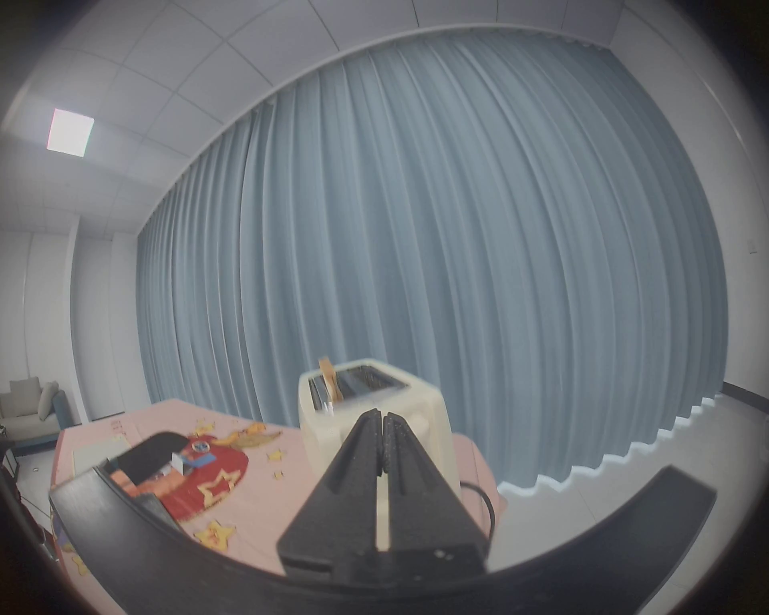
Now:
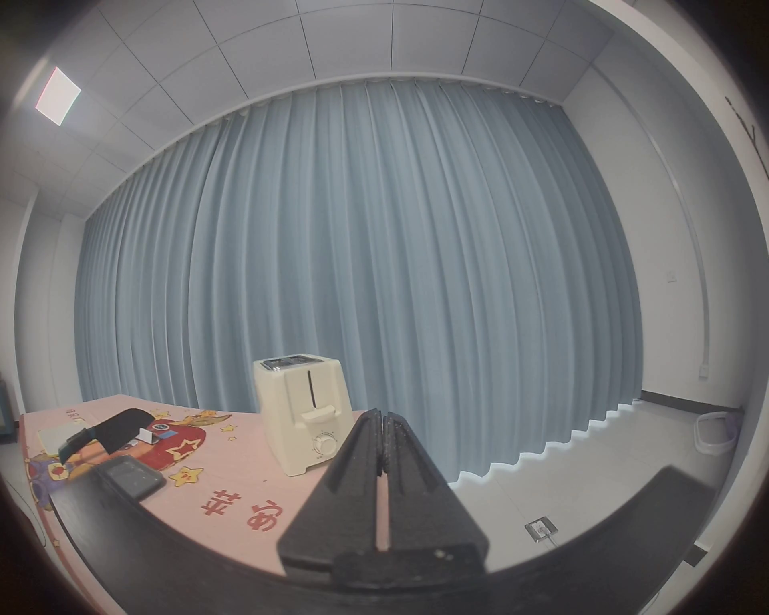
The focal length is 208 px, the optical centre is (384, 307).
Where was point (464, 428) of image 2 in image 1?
[549, 428]
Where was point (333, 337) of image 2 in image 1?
[399, 325]
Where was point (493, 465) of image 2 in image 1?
[574, 469]
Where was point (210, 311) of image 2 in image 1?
[264, 306]
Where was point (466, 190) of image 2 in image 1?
[537, 141]
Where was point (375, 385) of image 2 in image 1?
[451, 380]
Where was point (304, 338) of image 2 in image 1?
[366, 328]
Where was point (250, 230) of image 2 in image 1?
[296, 216]
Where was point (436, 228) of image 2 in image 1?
[511, 188]
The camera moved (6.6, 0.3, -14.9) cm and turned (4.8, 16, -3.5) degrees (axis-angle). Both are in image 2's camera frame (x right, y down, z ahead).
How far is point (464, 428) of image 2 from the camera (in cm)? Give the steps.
Same point in image 1: (549, 428)
Lens distortion: too large to triangulate
Depth ~ 97.4 cm
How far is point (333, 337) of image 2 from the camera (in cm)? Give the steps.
Same point in image 1: (399, 325)
Lens distortion: small
Without the rotation = (399, 325) rotated by (-4.8, -16, 3.5) degrees = (338, 342)
Disparity in x = 338 - 333 = 5 px, too small to triangulate
Depth ~ 99.0 cm
